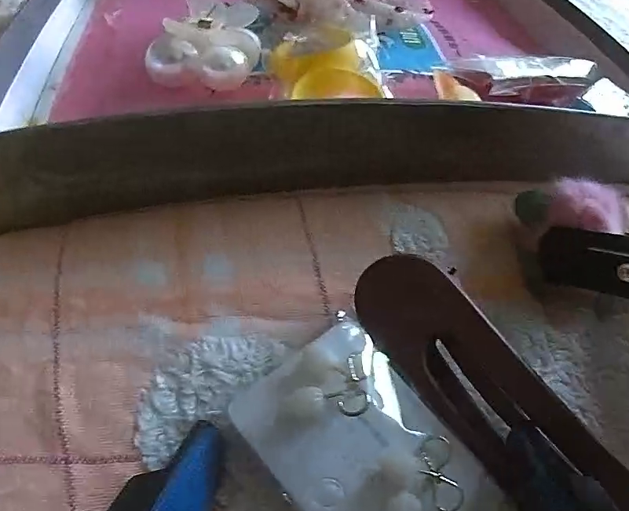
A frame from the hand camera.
Looking at the spot at pixel (624,126) and the spot at pixel (138,52), what sits nearer the lens is the spot at pixel (624,126).
The spot at pixel (363,443) sits 104 mm from the camera.
The camera sees the spot at pixel (356,434) at a depth of 105 mm.
